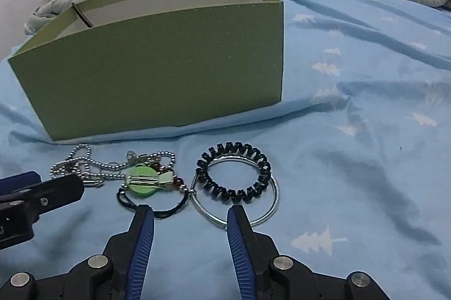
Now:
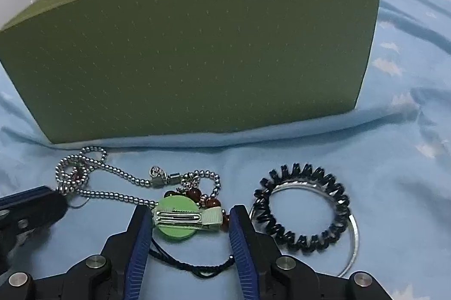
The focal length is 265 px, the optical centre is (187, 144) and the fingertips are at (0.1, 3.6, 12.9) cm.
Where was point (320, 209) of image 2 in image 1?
[247, 173]
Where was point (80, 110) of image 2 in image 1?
[76, 113]
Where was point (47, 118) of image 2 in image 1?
[51, 122]
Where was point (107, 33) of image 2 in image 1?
[95, 57]
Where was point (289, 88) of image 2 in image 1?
[223, 89]
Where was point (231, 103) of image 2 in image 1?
[183, 103]
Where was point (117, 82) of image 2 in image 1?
[103, 91]
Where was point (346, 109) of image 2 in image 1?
[273, 102]
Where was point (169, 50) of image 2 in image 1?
[138, 68]
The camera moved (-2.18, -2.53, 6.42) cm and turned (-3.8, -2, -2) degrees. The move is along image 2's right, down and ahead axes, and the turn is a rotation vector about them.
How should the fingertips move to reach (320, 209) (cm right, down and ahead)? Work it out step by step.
Match in image 1: (247, 173)
Lens distortion: too large to triangulate
Depth by eye ≈ 13.1 cm
Right of the camera ≈ 7.4 cm
Down from the camera ≈ 3.6 cm
Offset = (right, down, depth) - fingertips = (7.4, 3.6, 13.1) - (0.1, 3.6, 12.9) = (7.3, 0.0, 0.2) cm
Between the fingers? no
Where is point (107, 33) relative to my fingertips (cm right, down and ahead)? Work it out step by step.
Match in image 1: (95, 57)
Lens distortion: too large to triangulate
Depth by eye ≈ 13.3 cm
Right of the camera ≈ -4.5 cm
Down from the camera ≈ -6.2 cm
Offset = (right, down, depth) - fingertips = (-4.5, -6.2, 13.3) - (0.1, 3.6, 12.9) = (-4.6, -9.8, 0.4) cm
Between the fingers? no
